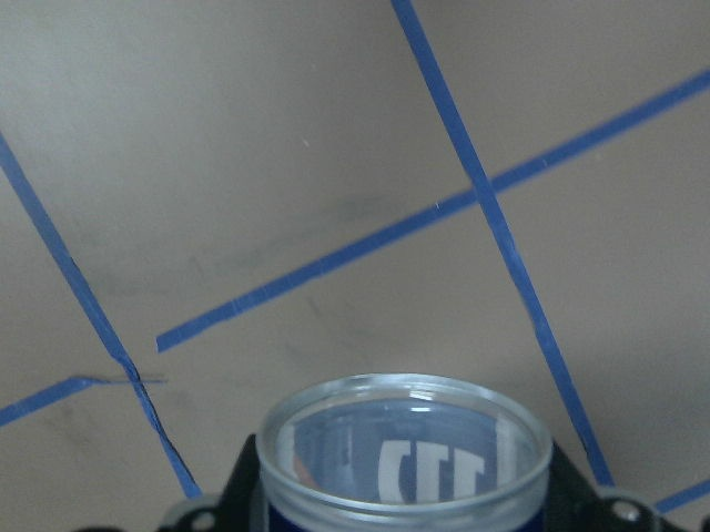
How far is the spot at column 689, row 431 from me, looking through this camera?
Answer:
Roughly 32.8cm from the viewpoint.
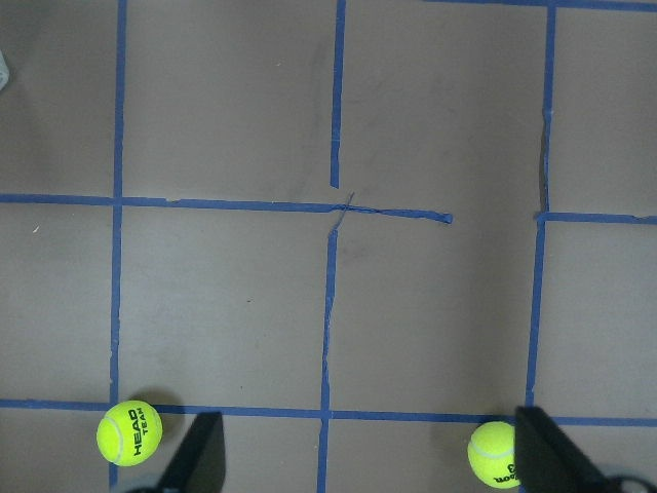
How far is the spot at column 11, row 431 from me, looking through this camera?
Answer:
Roughly 55.9cm from the viewpoint.
